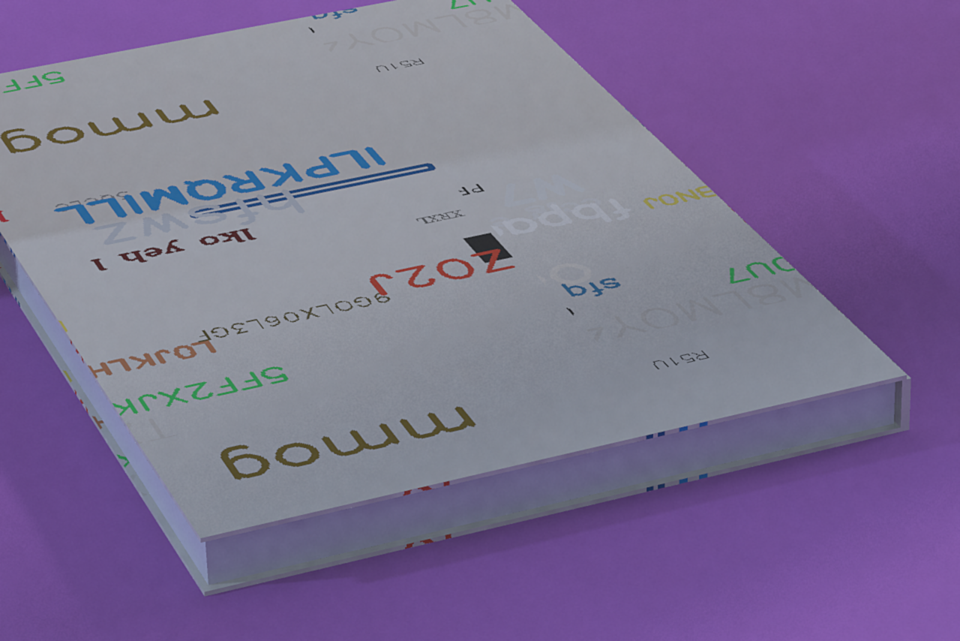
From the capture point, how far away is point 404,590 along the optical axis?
2.305 ft

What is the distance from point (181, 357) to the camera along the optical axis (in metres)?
0.758

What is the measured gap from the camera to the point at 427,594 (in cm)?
70.1

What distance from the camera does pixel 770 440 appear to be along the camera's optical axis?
0.741 m

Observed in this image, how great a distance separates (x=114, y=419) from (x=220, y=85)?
147mm

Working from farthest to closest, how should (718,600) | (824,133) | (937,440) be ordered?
(824,133)
(937,440)
(718,600)

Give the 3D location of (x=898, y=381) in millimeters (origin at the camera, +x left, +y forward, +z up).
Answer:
(-85, 747, -12)

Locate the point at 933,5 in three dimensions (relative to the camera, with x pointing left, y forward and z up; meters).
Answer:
(-0.116, 0.938, 0.080)

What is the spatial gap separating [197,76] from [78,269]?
0.100 metres

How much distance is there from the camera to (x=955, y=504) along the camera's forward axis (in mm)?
725

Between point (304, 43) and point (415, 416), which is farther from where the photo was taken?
point (304, 43)

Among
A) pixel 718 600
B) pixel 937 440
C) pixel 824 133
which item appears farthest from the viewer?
pixel 824 133

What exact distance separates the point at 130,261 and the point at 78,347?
0.127 ft

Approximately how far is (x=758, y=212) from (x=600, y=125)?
43mm

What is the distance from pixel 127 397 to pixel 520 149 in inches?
5.39

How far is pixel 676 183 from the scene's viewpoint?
82.3cm

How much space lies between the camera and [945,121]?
87.8 cm

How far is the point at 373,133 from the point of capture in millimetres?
850

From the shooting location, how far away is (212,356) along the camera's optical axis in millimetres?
758

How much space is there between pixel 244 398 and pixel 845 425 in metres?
0.122

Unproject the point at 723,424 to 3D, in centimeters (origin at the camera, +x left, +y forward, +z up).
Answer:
(-4.9, 73.5, -2.1)

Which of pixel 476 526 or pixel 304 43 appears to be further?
pixel 304 43

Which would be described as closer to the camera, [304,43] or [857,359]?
[857,359]
